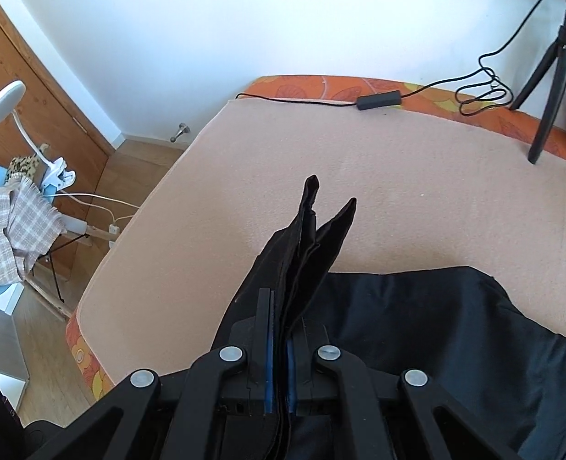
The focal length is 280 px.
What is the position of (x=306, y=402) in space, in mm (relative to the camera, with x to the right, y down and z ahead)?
(6, 44, 63)

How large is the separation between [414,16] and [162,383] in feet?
1.48

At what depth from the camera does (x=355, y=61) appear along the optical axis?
0.40 metres

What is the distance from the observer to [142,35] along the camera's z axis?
556 millimetres

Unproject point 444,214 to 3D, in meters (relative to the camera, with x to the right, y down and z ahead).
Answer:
(0.170, -0.016, 0.264)

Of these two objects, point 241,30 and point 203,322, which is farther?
point 241,30

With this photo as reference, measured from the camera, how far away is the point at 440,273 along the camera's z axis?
0.729ft

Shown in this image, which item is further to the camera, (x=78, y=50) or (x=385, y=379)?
(x=78, y=50)

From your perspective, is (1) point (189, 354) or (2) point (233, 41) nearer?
(1) point (189, 354)

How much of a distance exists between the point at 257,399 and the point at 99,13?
966mm

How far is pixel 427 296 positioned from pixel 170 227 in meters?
0.33

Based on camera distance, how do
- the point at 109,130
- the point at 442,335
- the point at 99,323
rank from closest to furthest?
the point at 442,335, the point at 99,323, the point at 109,130

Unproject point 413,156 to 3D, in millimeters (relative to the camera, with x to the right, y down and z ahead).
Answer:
(160, -89, 315)

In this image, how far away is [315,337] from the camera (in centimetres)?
8.7

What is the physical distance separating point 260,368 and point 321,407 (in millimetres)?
21

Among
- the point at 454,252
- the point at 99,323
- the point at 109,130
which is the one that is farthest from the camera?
the point at 109,130

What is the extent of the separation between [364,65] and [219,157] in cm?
28.1

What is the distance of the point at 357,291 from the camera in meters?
0.25

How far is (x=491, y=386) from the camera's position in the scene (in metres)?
0.16

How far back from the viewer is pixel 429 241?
0.26 metres

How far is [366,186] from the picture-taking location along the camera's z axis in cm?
31.3

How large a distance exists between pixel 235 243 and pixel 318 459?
243 millimetres

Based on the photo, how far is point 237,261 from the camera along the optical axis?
0.31 m
